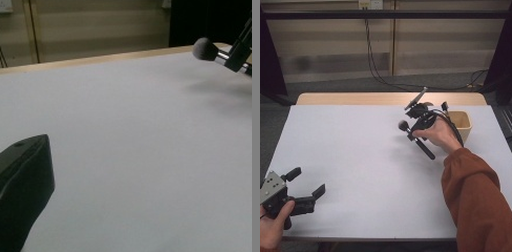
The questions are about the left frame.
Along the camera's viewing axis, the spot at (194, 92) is 39.5 cm out.
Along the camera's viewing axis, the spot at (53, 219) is 19.1 cm out.
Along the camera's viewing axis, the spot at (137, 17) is 173.7 cm out.
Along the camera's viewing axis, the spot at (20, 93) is 36.7 cm out.
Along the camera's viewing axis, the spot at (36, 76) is 41.7 cm out.
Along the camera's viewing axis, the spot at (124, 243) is 17.5 cm out.
